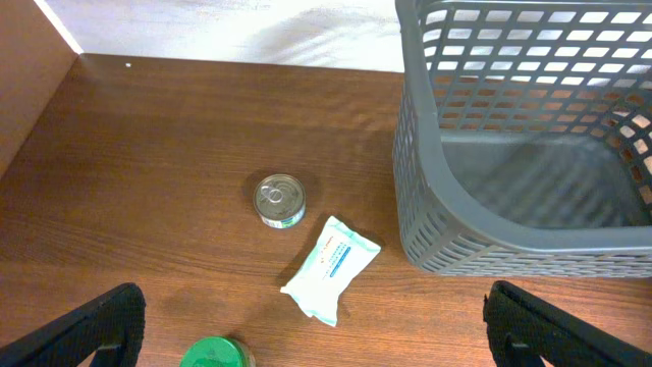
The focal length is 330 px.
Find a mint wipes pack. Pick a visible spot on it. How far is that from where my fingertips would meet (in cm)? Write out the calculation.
Where the fingertips would meet: at (323, 301), depth: about 9.5 cm
Mint wipes pack: at (342, 254), depth: about 44.9 cm
Forward = object depth - fingertip depth = 44.9 - 9.5 = 35.4 cm
Right of the fingertips: about 2.3 cm
Down from the fingertips: about 6.1 cm
Straight-line distance = sqrt(forward^2 + right^2 + down^2) = sqrt(35.4^2 + 2.3^2 + 6.1^2) = 36.0 cm
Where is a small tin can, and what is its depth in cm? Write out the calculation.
Position in the image: (279, 197)
Edge pixels: (279, 174), (279, 227)
Span in pixels = 227 - 174 = 53 px
Real span: about 7.9 cm
Depth = focal length * real span / span in pixels = 330 * 7.9 / 53 = 49.2 cm
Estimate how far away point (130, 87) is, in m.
0.624
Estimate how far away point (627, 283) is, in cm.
46.3
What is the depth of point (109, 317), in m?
0.072
